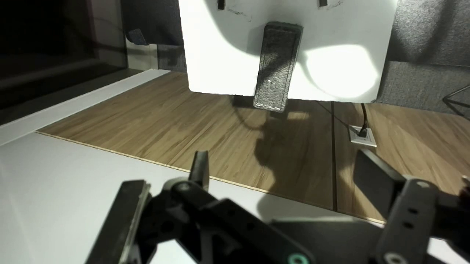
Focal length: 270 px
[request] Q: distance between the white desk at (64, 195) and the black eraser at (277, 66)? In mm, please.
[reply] Around 548mm.
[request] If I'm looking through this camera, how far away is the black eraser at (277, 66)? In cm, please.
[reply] Around 38.6cm.
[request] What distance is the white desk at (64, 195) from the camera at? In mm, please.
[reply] Around 603mm.
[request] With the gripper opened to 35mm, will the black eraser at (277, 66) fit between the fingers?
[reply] No.
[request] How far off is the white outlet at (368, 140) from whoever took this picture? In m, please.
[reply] Around 0.924m.
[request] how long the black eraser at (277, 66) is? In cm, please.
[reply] Around 12.8cm.
